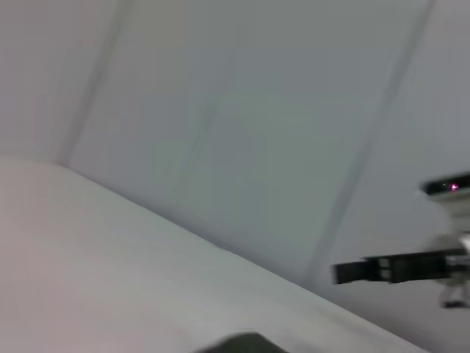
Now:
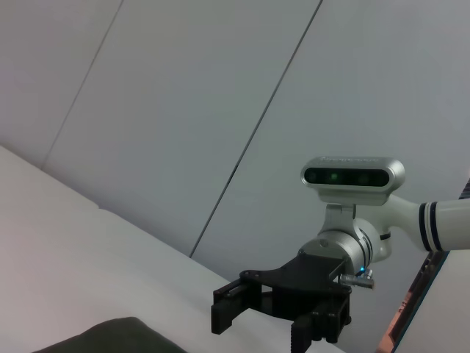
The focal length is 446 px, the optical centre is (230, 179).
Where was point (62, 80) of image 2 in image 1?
[178, 139]
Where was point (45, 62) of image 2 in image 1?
[163, 127]
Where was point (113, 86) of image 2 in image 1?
[221, 138]
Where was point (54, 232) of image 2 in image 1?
[184, 269]
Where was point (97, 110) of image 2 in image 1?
[209, 161]
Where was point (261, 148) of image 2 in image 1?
[366, 177]
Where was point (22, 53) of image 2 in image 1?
[145, 121]
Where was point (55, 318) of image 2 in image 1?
[193, 337]
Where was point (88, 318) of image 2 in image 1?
[220, 338]
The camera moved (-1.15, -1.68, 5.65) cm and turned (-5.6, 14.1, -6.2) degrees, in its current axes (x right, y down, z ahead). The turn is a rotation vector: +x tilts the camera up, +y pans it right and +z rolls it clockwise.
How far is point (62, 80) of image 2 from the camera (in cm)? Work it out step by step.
Match in image 1: (178, 139)
Lens distortion: small
Without the rotation = (178, 139) rotated by (5.6, -14.1, 6.2) degrees = (67, 78)
Parallax in x = 67 − 62 = 5 px, too small to triangulate
Estimated depth ≈ 100.4 cm
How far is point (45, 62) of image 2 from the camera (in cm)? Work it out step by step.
Match in image 1: (163, 127)
Lens distortion: small
Without the rotation = (163, 127) rotated by (5.6, -14.1, 6.2) degrees = (51, 63)
Parallax in x = 51 − 45 = 6 px, too small to triangulate
Estimated depth ≈ 101.2 cm
